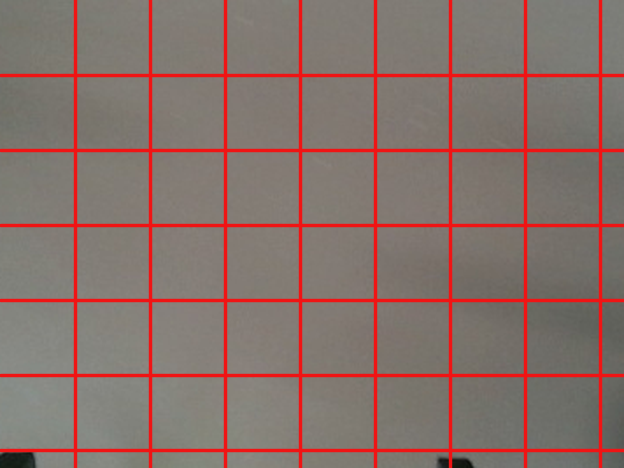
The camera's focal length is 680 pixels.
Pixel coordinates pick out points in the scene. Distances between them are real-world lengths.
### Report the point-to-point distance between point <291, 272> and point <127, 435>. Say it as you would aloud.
Nine inches.

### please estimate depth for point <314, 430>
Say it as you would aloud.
Twenty-two inches.

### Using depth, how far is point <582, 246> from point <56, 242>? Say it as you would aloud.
Fifteen inches.

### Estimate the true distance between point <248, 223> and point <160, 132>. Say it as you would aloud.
Four inches.

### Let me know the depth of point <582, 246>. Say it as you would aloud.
Eighteen inches.

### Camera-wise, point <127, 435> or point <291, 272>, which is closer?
Point <291, 272>.

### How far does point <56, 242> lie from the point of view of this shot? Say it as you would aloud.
Twenty-one inches.

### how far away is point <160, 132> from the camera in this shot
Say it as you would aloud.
Nineteen inches.

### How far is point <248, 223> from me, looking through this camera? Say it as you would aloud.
Nineteen inches.

